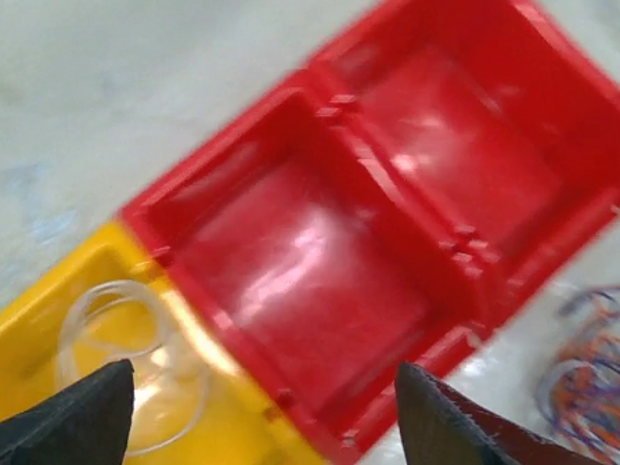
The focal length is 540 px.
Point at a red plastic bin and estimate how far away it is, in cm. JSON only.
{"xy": [377, 216], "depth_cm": 30.9}
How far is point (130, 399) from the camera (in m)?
0.144
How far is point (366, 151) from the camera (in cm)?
27.1
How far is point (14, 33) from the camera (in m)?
0.355
